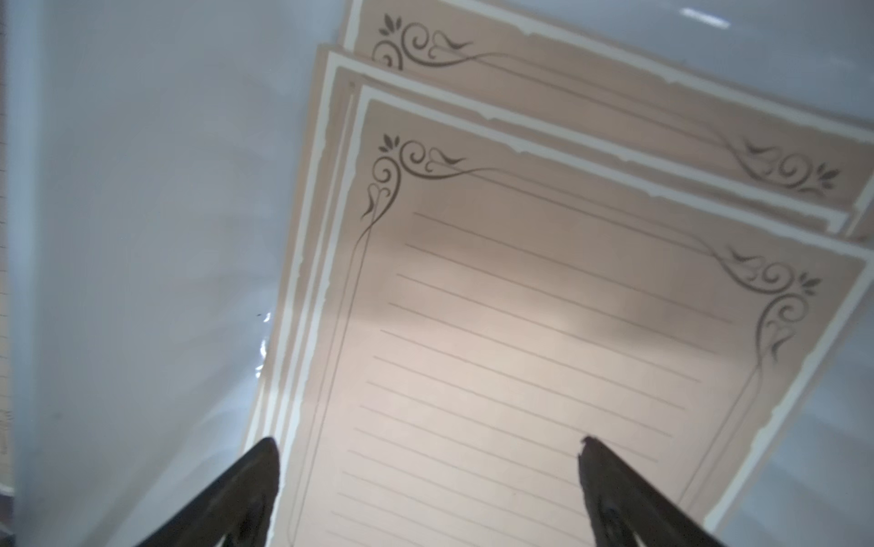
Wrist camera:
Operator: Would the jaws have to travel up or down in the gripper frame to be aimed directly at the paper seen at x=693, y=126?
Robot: Up.
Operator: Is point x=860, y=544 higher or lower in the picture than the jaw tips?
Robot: Lower.
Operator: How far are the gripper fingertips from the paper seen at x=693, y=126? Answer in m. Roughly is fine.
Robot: 0.13 m.
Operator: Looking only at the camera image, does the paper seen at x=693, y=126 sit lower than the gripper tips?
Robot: No.
